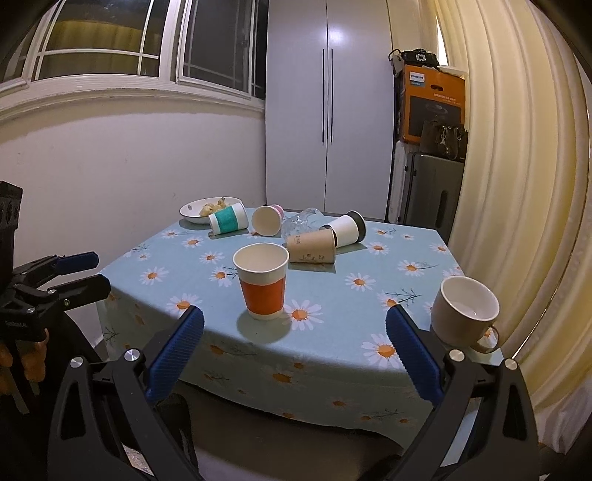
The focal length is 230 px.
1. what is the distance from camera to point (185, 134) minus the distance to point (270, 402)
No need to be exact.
Roughly 574 mm
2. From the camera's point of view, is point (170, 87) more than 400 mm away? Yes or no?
Yes
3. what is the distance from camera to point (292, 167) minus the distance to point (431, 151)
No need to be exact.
Roughly 719 mm
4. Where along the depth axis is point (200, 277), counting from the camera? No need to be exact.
Roughly 400 mm
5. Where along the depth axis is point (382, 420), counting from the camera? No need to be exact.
Roughly 277 mm
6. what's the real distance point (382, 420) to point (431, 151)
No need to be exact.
Roughly 1294 mm
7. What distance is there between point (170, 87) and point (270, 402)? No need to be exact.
Roughly 1145 mm
